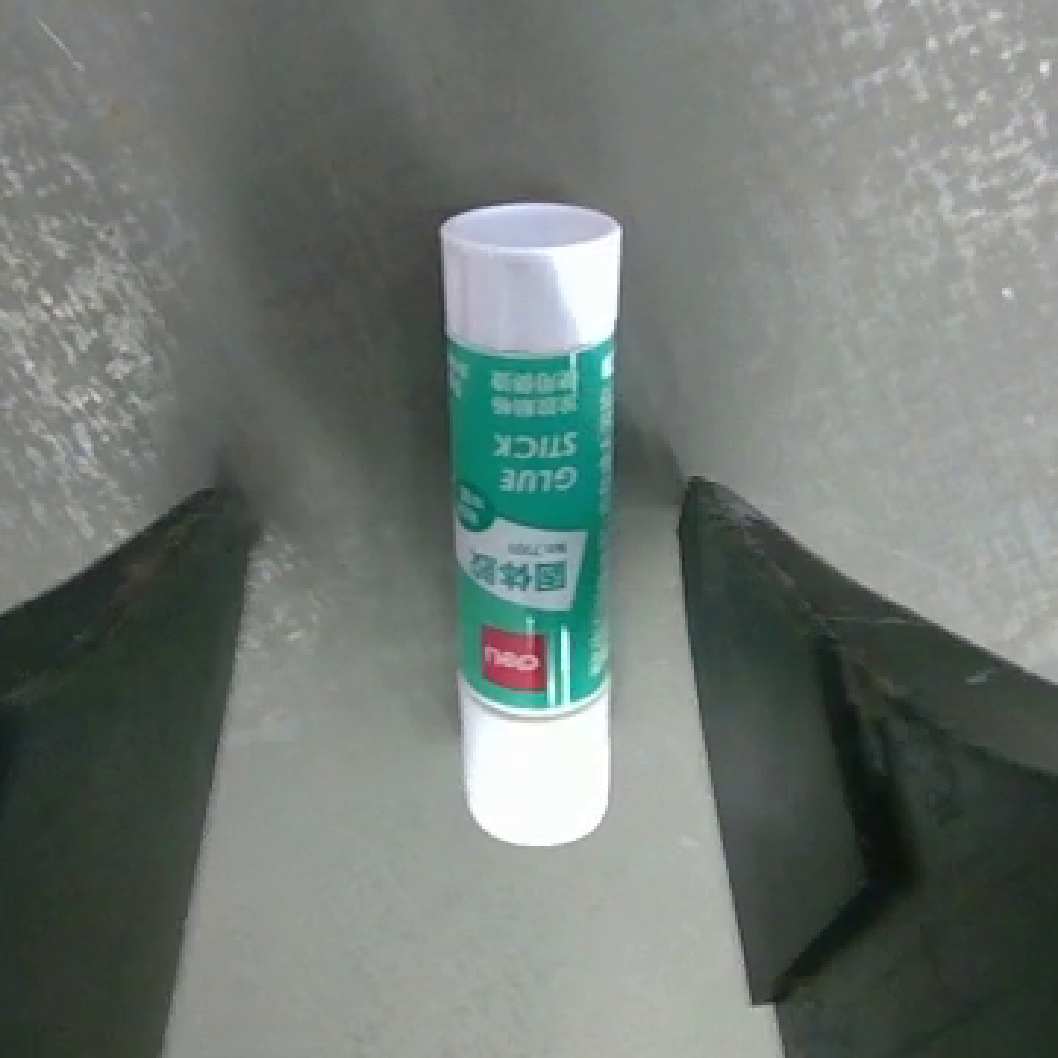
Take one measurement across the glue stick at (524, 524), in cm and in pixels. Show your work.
True size ≈ 1.8 cm
Edge pixels: (454, 524), (609, 524)
Size in pixels = 609 − 454 = 155 px
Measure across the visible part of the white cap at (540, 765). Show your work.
True size ≈ 1.9 cm
Edge pixels: (465, 765), (609, 765)
Size in pixels = 609 − 465 = 144 px
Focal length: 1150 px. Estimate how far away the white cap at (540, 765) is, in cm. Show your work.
Distance from the camera = focal length × true size / size in pixels = 1150 × 1.9 / 144 = 15.2 cm
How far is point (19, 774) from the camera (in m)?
0.074
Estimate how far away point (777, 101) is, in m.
0.133
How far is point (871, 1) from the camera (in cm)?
12.9
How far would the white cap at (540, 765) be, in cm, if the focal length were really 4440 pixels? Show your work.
Distance from the camera = focal length × true size / size in pixels = 4440 × 1.9 / 144 = 58.6 cm
